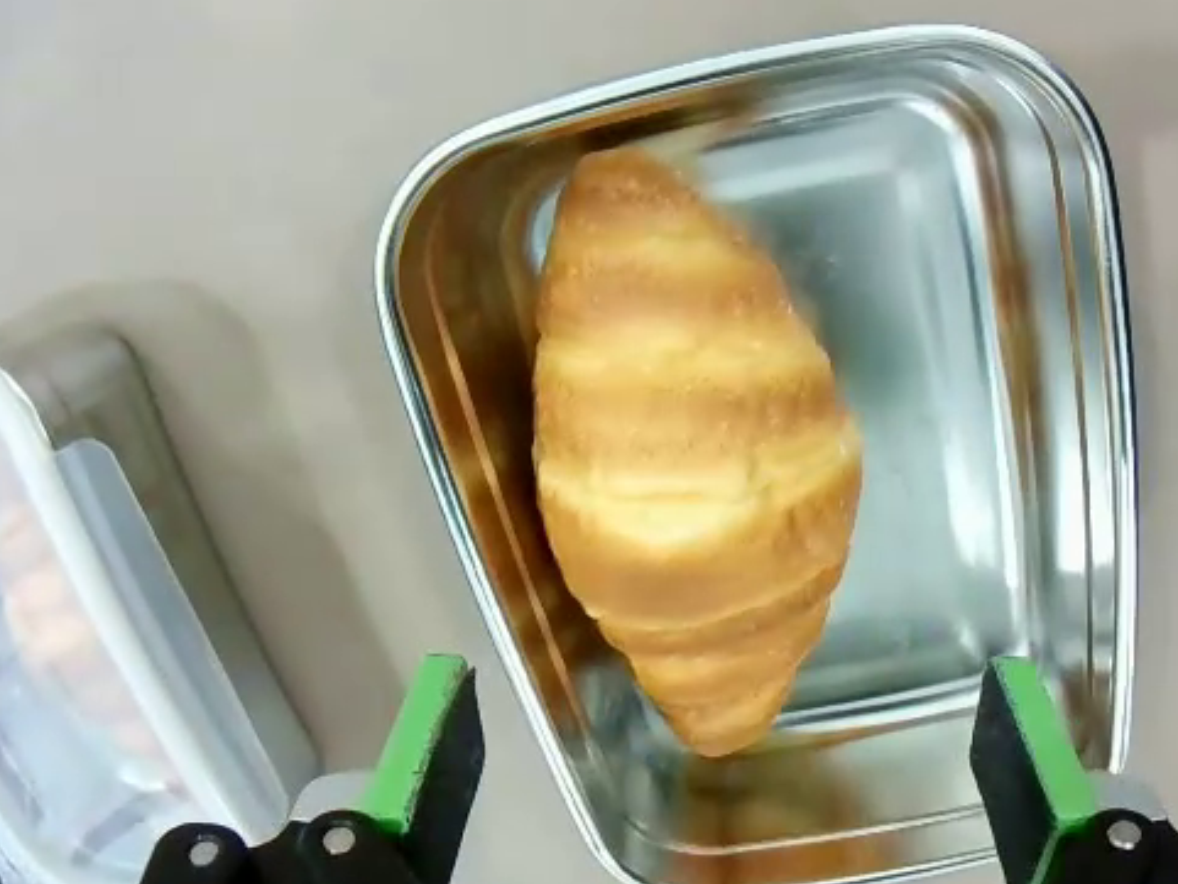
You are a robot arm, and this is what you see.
(1) Quick check: width of the golden croissant?
(a) 7 centimeters (b) 13 centimeters
Solution: a
(2) I need to know which is nearer the camera, the golden croissant or the open steel container.
(a) the golden croissant (b) the open steel container
Solution: a
